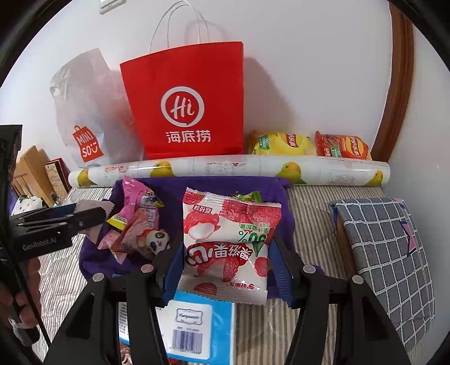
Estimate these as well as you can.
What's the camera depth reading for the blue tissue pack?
12.8 cm
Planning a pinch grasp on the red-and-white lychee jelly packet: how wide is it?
5.2 cm
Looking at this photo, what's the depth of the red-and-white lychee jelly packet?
9.9 cm
